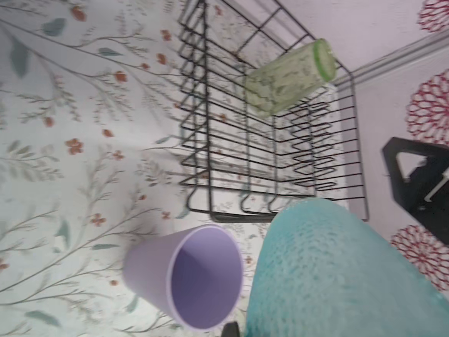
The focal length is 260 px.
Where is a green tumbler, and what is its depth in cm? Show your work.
Position in the image: (292, 76)
Opposite edges: (247, 102), (333, 55)
Apparent size = sqrt((333 - 247)**2 + (102 - 55)**2) = 98 px
Actual size ~ 16.3 cm
Distance from the camera = focal length * actual size / apparent size = 260 * 16.3 / 98 = 43.2 cm
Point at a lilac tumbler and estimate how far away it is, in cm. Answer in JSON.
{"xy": [182, 269], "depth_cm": 32.3}
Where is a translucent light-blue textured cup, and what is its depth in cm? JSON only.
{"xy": [364, 298], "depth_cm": 6.8}
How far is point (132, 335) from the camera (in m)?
0.302
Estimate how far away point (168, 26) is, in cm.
39.5
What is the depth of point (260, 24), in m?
0.572
